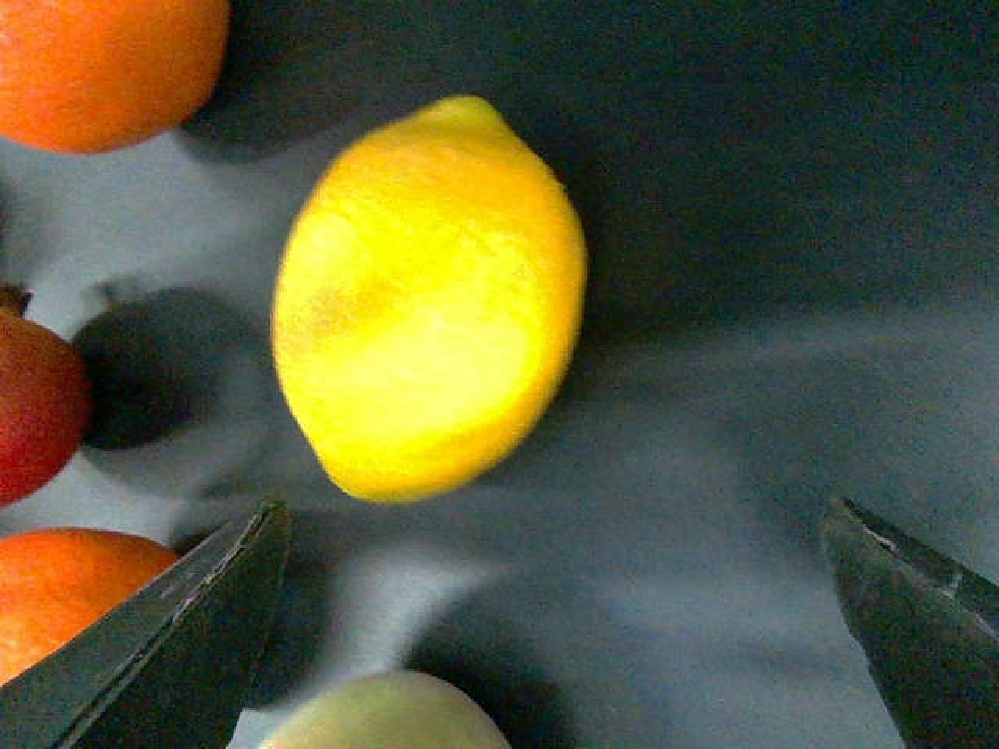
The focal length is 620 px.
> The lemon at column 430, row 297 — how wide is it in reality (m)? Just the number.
0.071
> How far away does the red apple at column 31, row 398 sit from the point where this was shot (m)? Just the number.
0.188
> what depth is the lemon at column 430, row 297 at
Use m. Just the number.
0.113
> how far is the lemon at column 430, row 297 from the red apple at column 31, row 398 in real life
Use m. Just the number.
0.151
